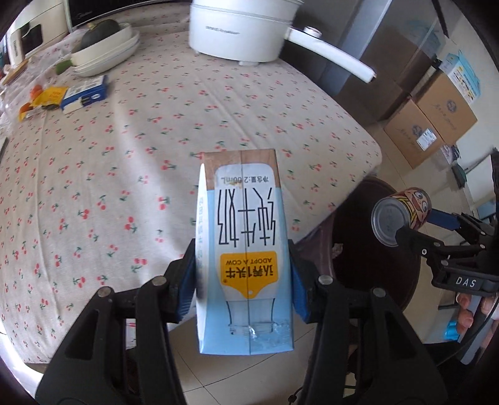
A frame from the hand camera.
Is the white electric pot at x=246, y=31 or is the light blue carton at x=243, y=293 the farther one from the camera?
That's the white electric pot.
